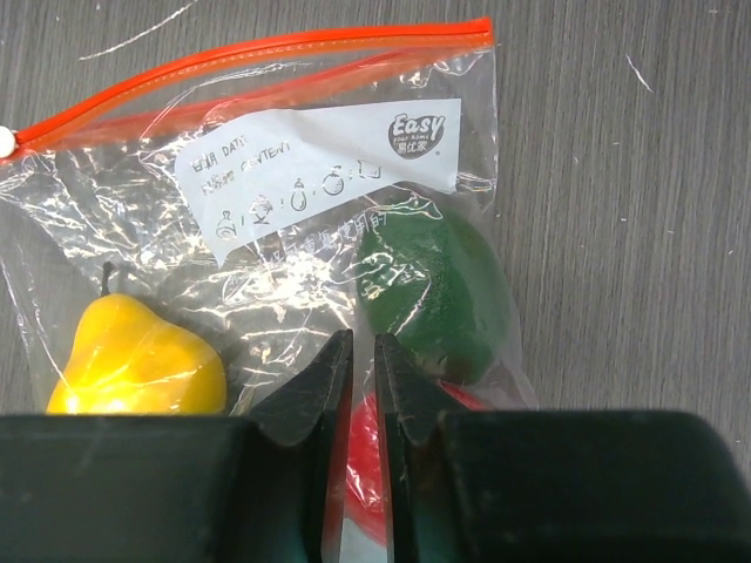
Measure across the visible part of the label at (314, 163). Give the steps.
True size: about 12.9 cm
Edge pixels: (186, 203), (459, 119)
Size in the image = sqrt((459 - 186)^2 + (203 - 119)^2) = 286 px
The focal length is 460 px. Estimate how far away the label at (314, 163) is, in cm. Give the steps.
Distance from the camera = focal length * true size / size in the image = 460 * 12.9 / 286 = 20.7 cm
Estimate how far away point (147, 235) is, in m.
0.251
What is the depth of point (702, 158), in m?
0.257
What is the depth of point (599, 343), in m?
0.254
